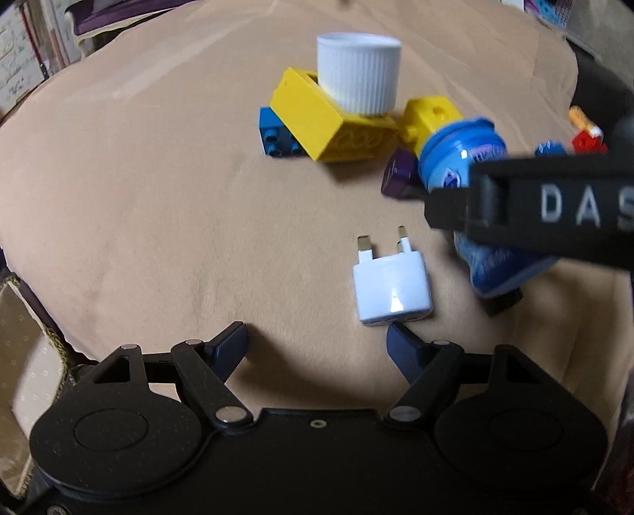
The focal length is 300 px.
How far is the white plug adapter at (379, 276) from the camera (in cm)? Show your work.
Physical size: about 3.7 cm
Edges: (353, 280), (426, 270)
Size in the image = sqrt((426 - 353)^2 + (280 - 270)^2) = 74 px
Distance from the camera = focal length * physical size / size in the image = 300 * 3.7 / 74 = 15.0 cm
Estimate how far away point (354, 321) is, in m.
0.151
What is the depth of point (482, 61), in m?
0.343
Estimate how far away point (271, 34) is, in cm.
30.0
